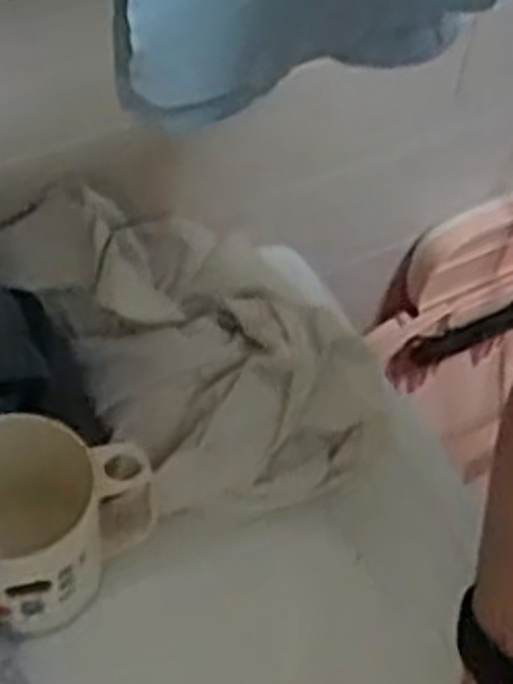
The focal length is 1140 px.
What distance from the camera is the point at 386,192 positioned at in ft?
2.566

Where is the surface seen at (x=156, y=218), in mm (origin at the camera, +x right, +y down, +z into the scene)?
(-59, -74, 684)

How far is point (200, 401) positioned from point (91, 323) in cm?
7.5

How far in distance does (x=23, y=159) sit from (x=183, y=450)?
176 mm

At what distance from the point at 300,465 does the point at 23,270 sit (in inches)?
7.43

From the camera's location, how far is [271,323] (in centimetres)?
65.5

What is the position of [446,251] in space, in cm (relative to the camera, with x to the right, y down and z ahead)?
(13.5, -6.4, 80.8)

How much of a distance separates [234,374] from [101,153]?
5.58 inches

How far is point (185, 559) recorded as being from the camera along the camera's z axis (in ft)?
2.113

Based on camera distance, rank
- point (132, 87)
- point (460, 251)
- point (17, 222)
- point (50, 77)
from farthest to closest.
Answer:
point (460, 251) > point (17, 222) > point (50, 77) > point (132, 87)

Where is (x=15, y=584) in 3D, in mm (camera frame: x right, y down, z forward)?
(-117, 117, 559)

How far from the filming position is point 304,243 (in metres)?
0.787

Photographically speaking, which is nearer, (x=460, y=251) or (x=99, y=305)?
(x=99, y=305)

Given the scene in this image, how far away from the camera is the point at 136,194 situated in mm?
668

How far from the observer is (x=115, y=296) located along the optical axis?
62.5cm

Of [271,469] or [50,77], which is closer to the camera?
[50,77]

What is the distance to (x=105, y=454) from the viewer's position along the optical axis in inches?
23.06

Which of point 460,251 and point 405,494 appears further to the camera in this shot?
point 460,251

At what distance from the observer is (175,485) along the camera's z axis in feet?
2.066

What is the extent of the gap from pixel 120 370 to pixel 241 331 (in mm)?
73

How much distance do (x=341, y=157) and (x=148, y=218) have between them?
134 millimetres

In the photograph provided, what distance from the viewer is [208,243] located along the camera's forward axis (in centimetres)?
69.0

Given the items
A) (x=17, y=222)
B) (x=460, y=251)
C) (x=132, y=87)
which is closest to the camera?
(x=132, y=87)
